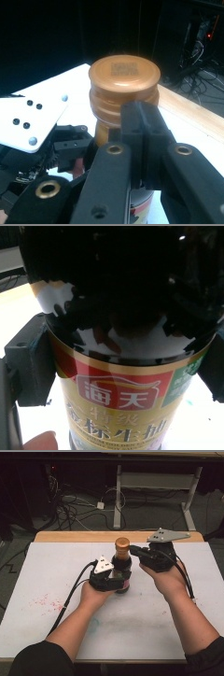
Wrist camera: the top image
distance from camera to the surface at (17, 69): 776 millimeters
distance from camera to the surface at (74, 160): 210 millimeters
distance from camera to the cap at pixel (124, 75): 94 millimeters
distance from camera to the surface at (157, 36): 1406 millimeters
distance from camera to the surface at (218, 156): 354 millimeters
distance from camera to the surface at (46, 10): 785 millimeters
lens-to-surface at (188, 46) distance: 1654 millimeters
